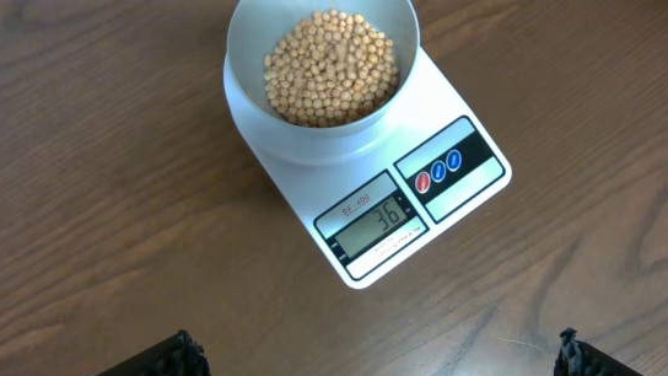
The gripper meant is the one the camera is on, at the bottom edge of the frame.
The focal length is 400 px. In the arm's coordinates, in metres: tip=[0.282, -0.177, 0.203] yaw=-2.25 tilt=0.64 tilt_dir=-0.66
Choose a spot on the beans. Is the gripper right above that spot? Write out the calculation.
Beans: pixel (329, 68)
Going straight down, the gripper lands at: (384, 316)
Gap right in the picture ≈ -0.039 m
Gap up in the picture ≈ 0.171 m
Picture right, in the arm's axes = (cos(yaw), sin(yaw)) = (cos(-2.25), sin(-2.25)) = (-0.628, -0.778)
Picture up, in the arm's axes = (-sin(yaw), cos(yaw)) = (0.778, -0.628)
Move = gap right · picture right + gap up · picture up = -0.039 · (-0.628, -0.778) + 0.171 · (0.778, -0.628) = (0.158, -0.077) m
Target = tip + move = (0.282, -0.177) + (0.158, -0.077) = (0.440, -0.254) m
Length of the move = √(0.158² + (-0.077)²) = 0.176 m
Lined up (within 0.02 m)? 0.176 ≥ 0.02, so no
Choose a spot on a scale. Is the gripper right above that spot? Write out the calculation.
Scale: pixel (410, 202)
Going straight down, the gripper lands at: (384, 316)
Gap right in the picture ≈ 0.019 m
Gap up in the picture ≈ 0.083 m
Picture right, in the arm's axes = (cos(yaw), sin(yaw)) = (cos(-2.25), sin(-2.25)) = (-0.628, -0.778)
Picture up, in the arm's axes = (-sin(yaw), cos(yaw)) = (0.778, -0.628)
Move = gap right · picture right + gap up · picture up = 0.019 · (-0.628, -0.778) + 0.083 · (0.778, -0.628) = (0.053, -0.067) m
Target = tip + move = (0.282, -0.177) + (0.053, -0.067) = (0.335, -0.244) m
Length of the move = √(0.053² + (-0.067)²) = 0.085 m
Lined up (within 0.02 m)? 0.085 ≥ 0.02, so no
